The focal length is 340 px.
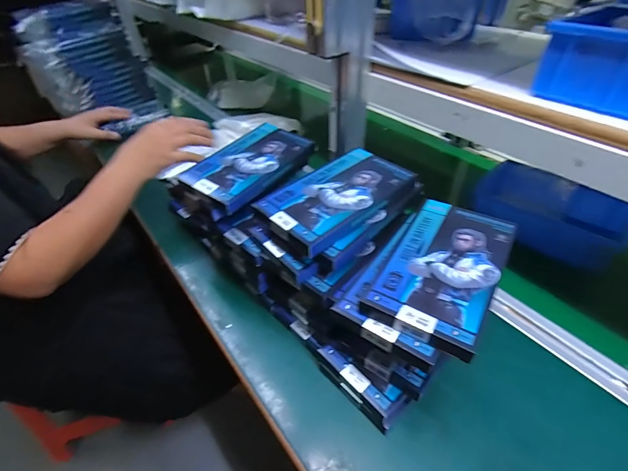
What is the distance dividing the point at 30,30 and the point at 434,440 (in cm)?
128.6

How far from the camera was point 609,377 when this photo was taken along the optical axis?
1.206ft

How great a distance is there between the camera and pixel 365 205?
1.152 feet

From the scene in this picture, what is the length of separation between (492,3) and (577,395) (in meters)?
0.607

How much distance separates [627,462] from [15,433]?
1.727 m

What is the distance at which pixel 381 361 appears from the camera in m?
0.331

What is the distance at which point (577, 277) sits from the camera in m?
0.462

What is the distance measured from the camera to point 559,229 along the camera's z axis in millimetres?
474

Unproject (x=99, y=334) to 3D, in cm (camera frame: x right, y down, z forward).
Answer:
(-48.0, 22.3, 73.5)

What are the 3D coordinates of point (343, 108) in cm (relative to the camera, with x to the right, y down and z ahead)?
(4.3, -18.3, 49.8)

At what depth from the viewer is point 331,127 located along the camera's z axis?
52.6cm

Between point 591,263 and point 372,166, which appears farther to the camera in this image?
point 591,263

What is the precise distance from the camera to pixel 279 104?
3.203ft

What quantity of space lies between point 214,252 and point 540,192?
1.727 feet

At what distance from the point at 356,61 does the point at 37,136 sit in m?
0.710

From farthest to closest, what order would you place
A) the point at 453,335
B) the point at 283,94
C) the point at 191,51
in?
the point at 191,51 → the point at 283,94 → the point at 453,335

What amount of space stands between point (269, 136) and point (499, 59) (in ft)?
1.078

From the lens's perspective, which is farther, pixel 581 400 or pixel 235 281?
pixel 235 281

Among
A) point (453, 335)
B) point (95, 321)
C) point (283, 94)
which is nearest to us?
point (453, 335)

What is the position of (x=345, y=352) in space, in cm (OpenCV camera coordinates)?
(3.4, 12.7, 35.7)

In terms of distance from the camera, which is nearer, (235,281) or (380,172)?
(380,172)

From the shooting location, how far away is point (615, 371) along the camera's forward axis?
0.373m

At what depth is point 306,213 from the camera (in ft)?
1.130
